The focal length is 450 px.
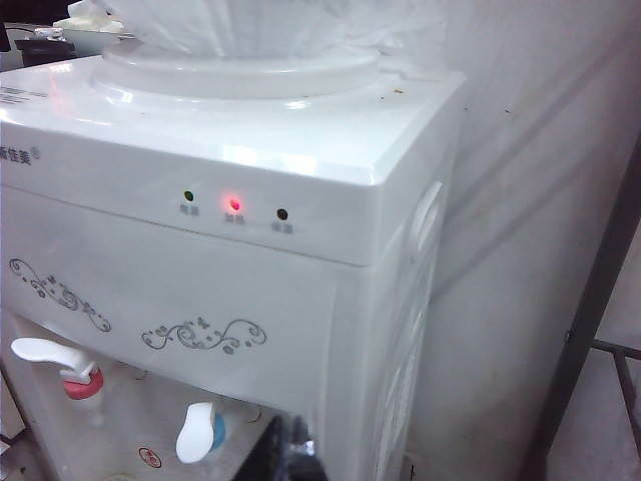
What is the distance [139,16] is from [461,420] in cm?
59.4

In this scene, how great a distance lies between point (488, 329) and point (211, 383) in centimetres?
37.6

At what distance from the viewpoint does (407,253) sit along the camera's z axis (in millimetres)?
287

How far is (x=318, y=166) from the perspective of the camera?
7.50 inches

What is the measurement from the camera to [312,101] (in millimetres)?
270

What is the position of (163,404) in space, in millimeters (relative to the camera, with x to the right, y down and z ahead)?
(-140, 142, 394)

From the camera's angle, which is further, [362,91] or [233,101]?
[362,91]

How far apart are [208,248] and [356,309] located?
0.255 feet

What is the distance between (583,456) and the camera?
0.500 metres

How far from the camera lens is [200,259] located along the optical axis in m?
0.228

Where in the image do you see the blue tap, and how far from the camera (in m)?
[216,433], 0.285 m

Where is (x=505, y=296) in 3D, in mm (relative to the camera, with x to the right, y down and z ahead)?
(201, 64, 512)

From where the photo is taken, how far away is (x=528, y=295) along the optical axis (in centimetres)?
50.0

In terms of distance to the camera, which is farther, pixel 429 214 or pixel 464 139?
pixel 464 139

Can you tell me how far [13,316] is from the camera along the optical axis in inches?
12.93

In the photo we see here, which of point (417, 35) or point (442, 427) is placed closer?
point (417, 35)

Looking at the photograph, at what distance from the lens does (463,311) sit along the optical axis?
54.3cm

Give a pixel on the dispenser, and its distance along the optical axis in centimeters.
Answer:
(250,251), 21.5 centimeters

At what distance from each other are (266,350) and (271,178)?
0.097 metres
